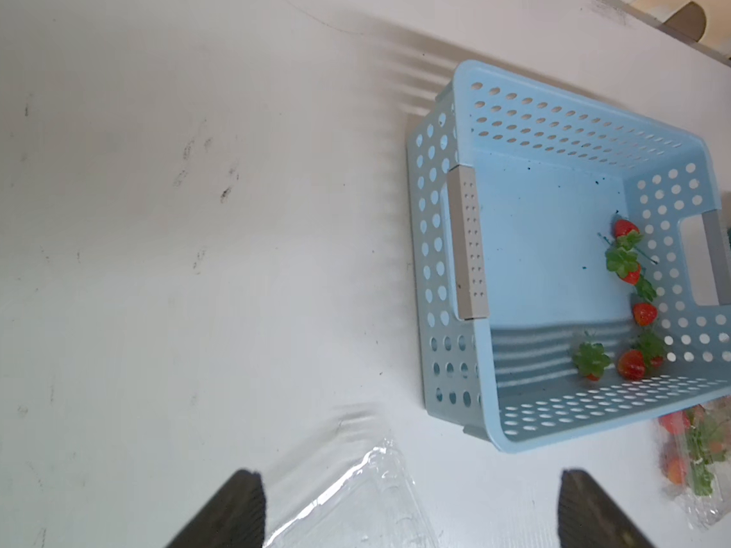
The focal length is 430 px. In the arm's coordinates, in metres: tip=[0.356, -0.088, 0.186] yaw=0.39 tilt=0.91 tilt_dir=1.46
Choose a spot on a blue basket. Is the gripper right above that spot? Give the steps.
Blue basket: at (531, 160)
Spot straight below the gripper: (248, 430)
Error right in the image ≈ 0.226 m
Error up in the image ≈ 0.208 m
Image right, in the arm's axes = (cos(yaw), sin(yaw)) = (cos(0.39), sin(0.39)) = (0.925, 0.380)
Image up, in the arm's axes = (-sin(yaw), cos(yaw)) = (-0.380, 0.925)
Move = error right × image right + error up × image up = 0.226 × (0.925, 0.380) + 0.208 × (-0.380, 0.925) = (0.130, 0.278) m
Target = tip + move = (0.356, -0.088) + (0.130, 0.278) = (0.486, 0.190) m
Distance to move = √(0.130² + 0.278²) = 0.307 m
Lined up (within 0.02 m)? 0.307 ≥ 0.02, so no
